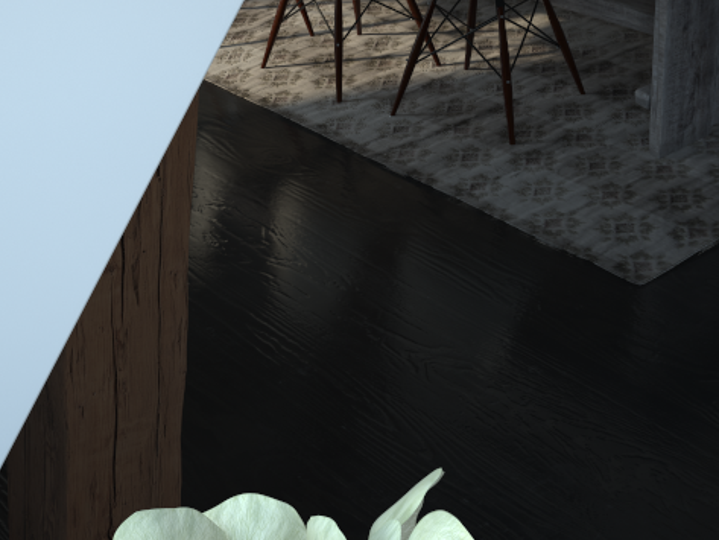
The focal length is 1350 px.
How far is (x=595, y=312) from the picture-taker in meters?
2.93

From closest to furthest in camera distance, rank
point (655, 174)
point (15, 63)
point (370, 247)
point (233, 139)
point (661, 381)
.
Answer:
1. point (15, 63)
2. point (661, 381)
3. point (370, 247)
4. point (655, 174)
5. point (233, 139)

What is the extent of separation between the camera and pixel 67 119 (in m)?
0.63

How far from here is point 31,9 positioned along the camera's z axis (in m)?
0.60

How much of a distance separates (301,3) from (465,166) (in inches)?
44.6

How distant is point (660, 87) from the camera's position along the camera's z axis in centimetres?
343

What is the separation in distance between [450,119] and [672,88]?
0.64 metres

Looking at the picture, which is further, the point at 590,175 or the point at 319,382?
the point at 590,175

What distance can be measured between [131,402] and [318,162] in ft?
7.24

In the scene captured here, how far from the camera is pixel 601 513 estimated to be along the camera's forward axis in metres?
2.39

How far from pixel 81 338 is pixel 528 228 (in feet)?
6.50

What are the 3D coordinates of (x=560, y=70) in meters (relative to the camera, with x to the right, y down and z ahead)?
(0.60, -0.60, 4.06)

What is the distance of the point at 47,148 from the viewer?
0.63 meters

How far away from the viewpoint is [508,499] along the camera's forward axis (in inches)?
95.7

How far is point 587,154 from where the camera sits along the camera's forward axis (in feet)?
11.7

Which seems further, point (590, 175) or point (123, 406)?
point (590, 175)

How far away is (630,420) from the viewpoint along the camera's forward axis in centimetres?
261

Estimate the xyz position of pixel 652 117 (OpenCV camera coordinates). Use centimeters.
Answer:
(74, -39, 349)

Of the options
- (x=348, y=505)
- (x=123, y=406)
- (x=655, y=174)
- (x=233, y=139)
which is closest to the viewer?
(x=123, y=406)

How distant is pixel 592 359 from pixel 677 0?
3.42 ft

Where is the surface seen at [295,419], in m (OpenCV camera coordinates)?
(-0.13, 0.29, 2.65)

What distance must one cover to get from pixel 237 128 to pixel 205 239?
641 millimetres

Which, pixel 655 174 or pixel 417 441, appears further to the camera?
pixel 655 174
